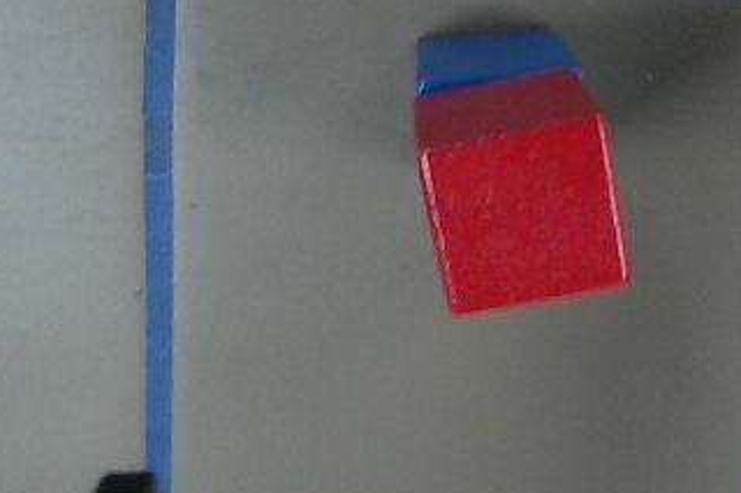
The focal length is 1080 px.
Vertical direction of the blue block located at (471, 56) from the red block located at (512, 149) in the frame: up
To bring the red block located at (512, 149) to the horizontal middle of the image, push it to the left.
